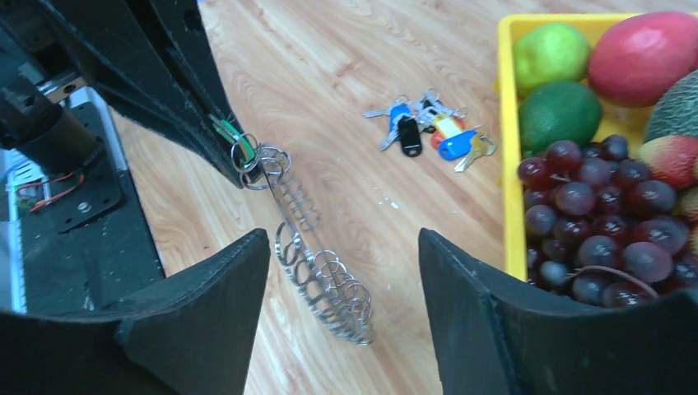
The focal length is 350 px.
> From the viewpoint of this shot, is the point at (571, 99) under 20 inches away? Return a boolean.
True
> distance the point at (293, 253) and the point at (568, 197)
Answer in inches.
8.4 inches.
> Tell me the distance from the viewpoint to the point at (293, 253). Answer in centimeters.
31.5 centimeters.
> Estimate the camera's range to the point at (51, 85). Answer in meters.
0.159 meters.
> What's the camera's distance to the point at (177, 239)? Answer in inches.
13.5 inches.
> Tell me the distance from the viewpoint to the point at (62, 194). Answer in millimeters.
379 millimeters.
